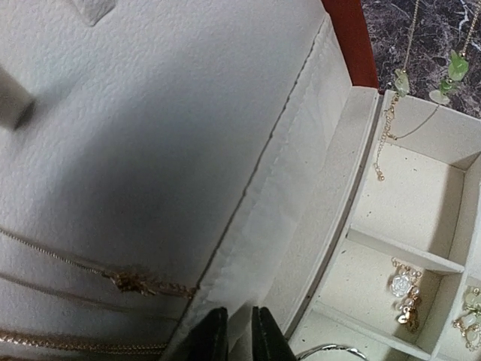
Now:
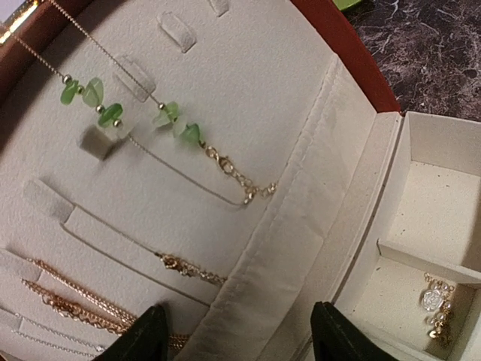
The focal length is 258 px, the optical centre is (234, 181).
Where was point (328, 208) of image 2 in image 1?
[306, 190]
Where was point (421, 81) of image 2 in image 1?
[388, 60]
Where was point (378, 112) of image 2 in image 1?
[353, 85]
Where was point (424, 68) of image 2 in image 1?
[392, 47]
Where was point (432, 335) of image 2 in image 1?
[401, 321]
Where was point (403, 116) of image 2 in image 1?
[381, 94]
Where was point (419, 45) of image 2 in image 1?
[388, 25]
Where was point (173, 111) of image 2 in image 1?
moved
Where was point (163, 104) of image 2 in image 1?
moved
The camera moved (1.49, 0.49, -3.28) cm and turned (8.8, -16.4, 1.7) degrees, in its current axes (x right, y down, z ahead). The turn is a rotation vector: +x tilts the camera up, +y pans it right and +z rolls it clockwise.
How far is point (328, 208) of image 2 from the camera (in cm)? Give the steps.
Match in image 1: (306, 190)
Lens distortion: small
Corrected for the turn = (306, 190) rotated by (-8.8, 16.4, -1.7) degrees = (399, 231)
Shift in x = 399 − 328 = 71 px
Pixels from centre = 399 − 234 = 165 px
Depth = (focal length × move right − pixels from centre × move ahead) / shift = (258 × 1.49 − 165 × (-3.28)) / 71 = (384.42 − (-541.2)) / 71 = 925.62 / 71 = 13.0 cm
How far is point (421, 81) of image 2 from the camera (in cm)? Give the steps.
Match in image 1: (388, 60)
Lens distortion: too large to triangulate
Depth by eye ≈ 21.1 cm
